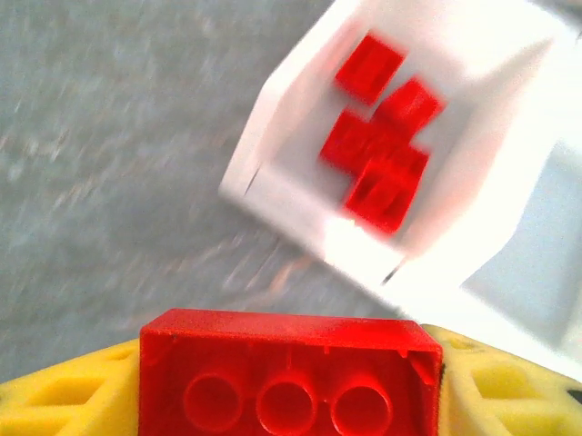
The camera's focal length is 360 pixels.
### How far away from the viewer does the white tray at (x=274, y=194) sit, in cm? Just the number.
19.3

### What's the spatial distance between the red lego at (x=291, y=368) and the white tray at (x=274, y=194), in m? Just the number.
0.130

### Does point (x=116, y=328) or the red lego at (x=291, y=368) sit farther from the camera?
point (x=116, y=328)

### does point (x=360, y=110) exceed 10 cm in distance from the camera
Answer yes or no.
Yes

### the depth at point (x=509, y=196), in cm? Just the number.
16.6

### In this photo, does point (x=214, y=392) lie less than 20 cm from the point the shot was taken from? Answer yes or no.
Yes

